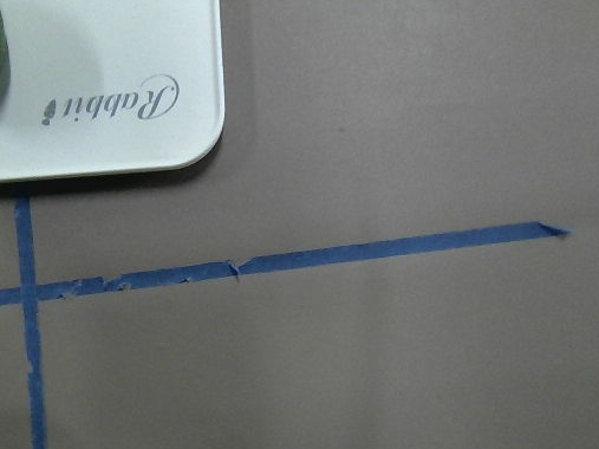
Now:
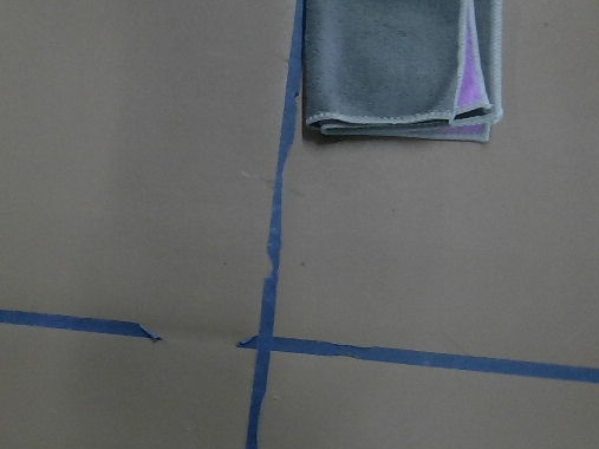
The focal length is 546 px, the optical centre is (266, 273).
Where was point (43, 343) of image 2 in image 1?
[423, 272]
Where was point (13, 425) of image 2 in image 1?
[414, 378]
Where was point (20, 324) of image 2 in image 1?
[389, 256]
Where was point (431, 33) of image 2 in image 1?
out of view
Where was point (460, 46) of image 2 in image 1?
out of view
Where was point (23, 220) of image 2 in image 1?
[358, 135]
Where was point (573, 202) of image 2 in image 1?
out of view
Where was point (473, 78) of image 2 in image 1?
out of view
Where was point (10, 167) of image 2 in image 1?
[325, 78]
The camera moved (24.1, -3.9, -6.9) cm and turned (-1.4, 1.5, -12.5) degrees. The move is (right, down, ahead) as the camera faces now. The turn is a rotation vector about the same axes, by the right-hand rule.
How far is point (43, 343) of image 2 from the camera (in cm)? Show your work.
In image 1: (423, 272)
Lens distortion: small
Without the rotation = (423, 272) rotated by (1.4, -1.5, 12.5) degrees = (406, 291)
Shift in x = 406 - 43 = 363 px
Pixels from centre = 406 - 266 = 140 px
Depth = (focal length × move right - pixels from centre × move ahead) / shift = (546 × 24.1 - 140 × (-6.9)) / 363 = (13158.6 - (-966)) / 363 = 14124.6 / 363 = 38.9 cm
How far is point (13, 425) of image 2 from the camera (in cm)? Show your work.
In image 1: (414, 378)
Lens distortion: small
Without the rotation = (414, 378) rotated by (1.4, -1.5, 12.5) degrees = (374, 391)
Shift in x = 374 - 13 = 361 px
Pixels from centre = 374 - 266 = 108 px
Depth = (focal length × move right - pixels from centre × move ahead) / shift = (546 × 24.1 - 108 × (-6.9)) / 361 = (13158.6 - (-745.2)) / 361 = 13903.8 / 361 = 38.5 cm
